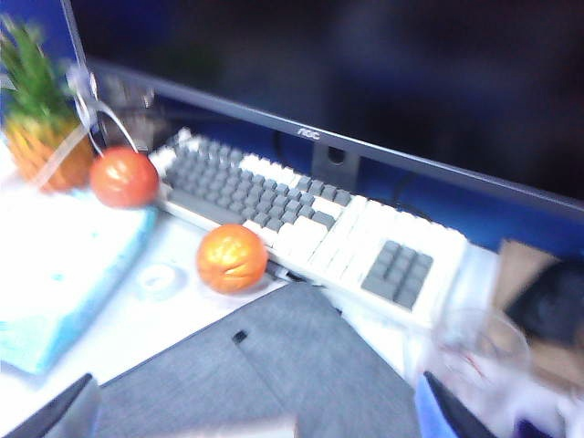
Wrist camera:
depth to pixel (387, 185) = 55.9 cm
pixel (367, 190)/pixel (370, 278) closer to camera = pixel (370, 278)
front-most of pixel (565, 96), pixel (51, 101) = pixel (565, 96)
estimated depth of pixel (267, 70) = 40.3 cm
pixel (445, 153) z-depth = 36.9 cm
